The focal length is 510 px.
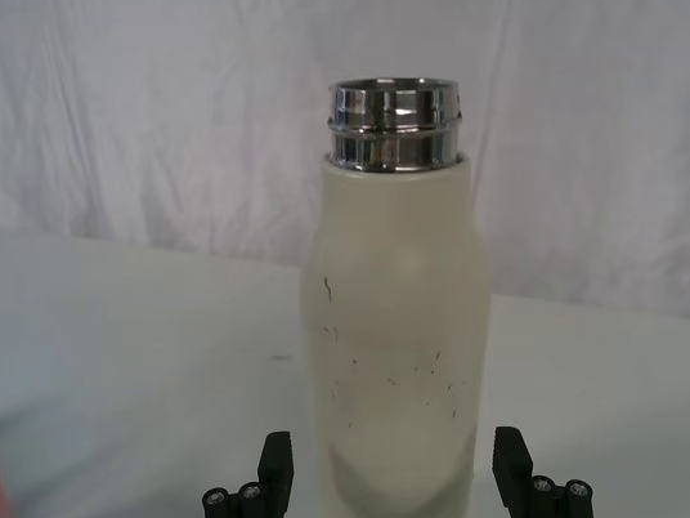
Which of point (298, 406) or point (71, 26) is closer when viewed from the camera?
point (298, 406)

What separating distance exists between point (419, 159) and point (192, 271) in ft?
1.58

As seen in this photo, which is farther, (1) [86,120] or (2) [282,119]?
(1) [86,120]

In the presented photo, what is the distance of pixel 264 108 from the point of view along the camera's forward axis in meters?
0.58

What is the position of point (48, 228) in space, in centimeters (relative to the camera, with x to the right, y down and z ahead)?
(-44.6, -4.5, 78.8)

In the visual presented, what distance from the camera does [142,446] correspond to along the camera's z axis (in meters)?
0.33

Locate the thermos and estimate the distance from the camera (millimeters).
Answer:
(395, 338), 145 millimeters

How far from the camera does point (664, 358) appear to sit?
385 millimetres

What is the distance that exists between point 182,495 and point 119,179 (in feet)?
1.70

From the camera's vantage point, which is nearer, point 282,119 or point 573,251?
point 573,251

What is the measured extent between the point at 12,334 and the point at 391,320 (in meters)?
0.46

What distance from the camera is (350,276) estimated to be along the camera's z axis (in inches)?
5.68

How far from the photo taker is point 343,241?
0.14 meters

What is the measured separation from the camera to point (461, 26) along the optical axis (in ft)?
1.54

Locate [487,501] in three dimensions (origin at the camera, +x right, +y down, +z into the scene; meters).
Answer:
(0.080, 0.137, 0.275)

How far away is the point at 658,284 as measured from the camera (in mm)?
493

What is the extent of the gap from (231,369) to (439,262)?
297 mm

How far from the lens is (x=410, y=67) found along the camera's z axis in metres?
0.50
